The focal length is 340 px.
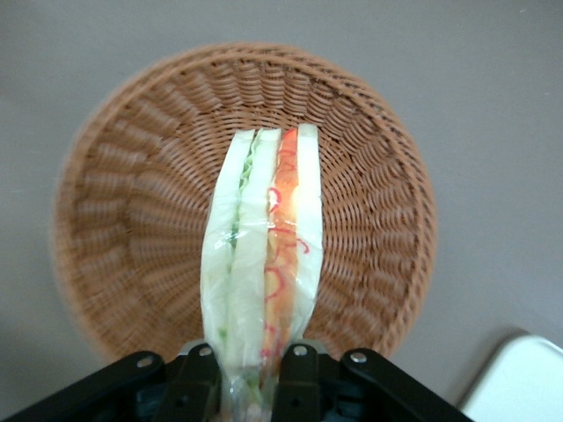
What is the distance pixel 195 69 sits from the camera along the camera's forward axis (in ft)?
0.83

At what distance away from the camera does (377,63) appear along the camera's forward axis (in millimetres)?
309

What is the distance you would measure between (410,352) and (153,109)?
321mm

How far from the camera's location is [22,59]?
0.29 meters

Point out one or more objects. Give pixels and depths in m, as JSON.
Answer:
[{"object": "sandwich", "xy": [262, 264], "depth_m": 0.128}, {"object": "basket", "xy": [133, 220], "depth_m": 0.298}]

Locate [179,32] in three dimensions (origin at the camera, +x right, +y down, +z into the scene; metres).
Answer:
(-0.092, -0.160, 0.298)

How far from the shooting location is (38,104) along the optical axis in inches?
11.64

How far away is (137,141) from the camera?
0.28 meters

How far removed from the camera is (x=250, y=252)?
130 millimetres

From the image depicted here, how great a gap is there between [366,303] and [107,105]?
0.849ft

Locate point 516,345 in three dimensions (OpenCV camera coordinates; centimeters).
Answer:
(22.8, 12.7, 33.2)

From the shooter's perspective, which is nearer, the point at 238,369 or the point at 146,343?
the point at 238,369

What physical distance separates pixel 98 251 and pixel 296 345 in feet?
0.73

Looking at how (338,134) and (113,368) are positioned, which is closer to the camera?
(113,368)

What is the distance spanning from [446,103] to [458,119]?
0.062 ft

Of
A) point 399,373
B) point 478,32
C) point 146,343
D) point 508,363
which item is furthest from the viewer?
point 508,363

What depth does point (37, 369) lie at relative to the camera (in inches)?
12.36

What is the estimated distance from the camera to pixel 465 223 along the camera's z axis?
1.068ft
